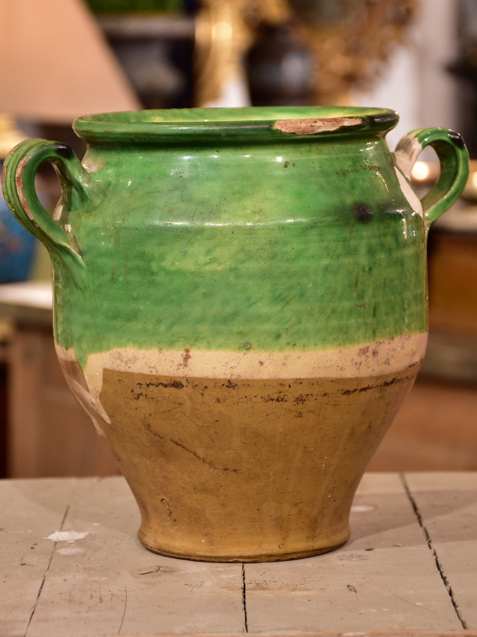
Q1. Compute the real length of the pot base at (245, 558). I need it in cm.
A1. 12.2

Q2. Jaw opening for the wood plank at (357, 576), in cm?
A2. 11.4

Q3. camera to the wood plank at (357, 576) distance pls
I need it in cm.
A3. 85.9

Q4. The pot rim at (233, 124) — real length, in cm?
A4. 18.9

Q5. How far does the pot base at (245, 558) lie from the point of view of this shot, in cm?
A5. 88.3

